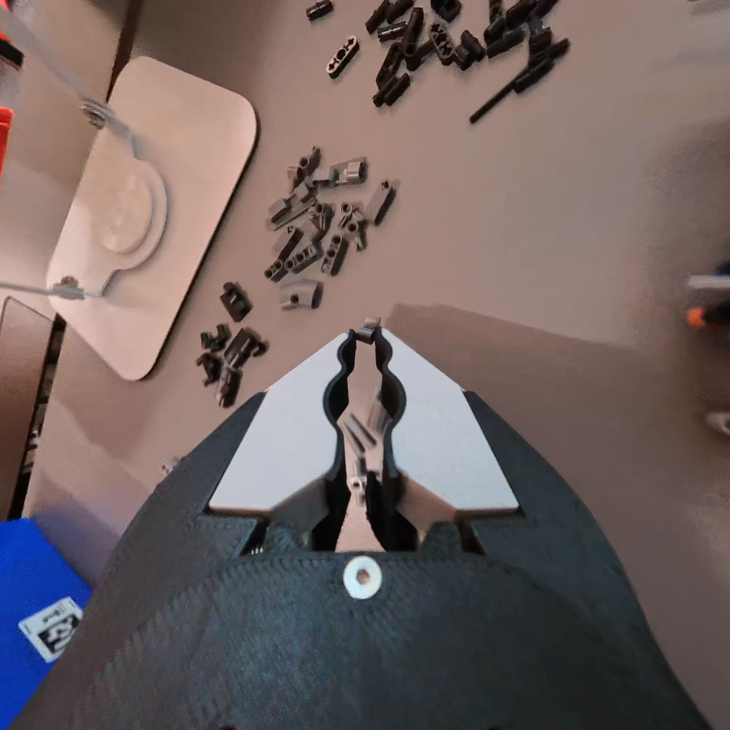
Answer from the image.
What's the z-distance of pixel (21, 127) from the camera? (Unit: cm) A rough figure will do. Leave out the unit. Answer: 32
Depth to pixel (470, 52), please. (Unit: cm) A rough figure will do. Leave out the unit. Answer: 15
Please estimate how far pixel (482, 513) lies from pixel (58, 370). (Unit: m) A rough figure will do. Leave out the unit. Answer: 0.38
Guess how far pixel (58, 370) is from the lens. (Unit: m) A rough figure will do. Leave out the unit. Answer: 0.29
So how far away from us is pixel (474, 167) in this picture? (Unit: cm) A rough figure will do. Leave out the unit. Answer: 16
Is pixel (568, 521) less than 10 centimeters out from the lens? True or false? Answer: True
